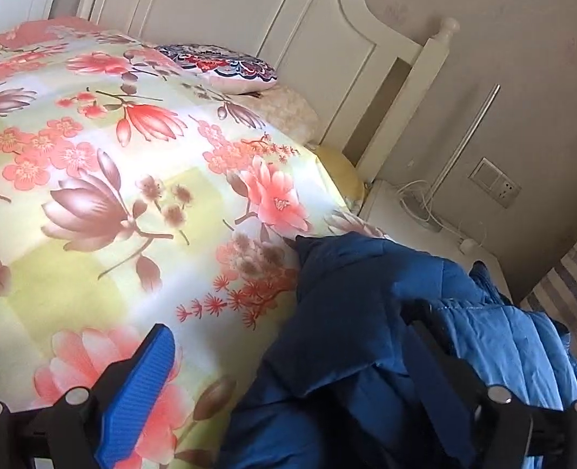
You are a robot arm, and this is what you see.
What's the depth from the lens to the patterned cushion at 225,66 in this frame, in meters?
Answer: approximately 0.706 meters
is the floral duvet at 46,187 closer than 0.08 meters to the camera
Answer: no
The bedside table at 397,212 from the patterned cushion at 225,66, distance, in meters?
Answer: approximately 0.576 meters
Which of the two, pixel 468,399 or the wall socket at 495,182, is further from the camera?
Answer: the wall socket at 495,182
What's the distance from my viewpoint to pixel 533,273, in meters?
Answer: approximately 0.950 meters
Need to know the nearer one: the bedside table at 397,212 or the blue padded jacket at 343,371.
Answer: the blue padded jacket
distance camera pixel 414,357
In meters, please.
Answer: approximately 0.098 meters
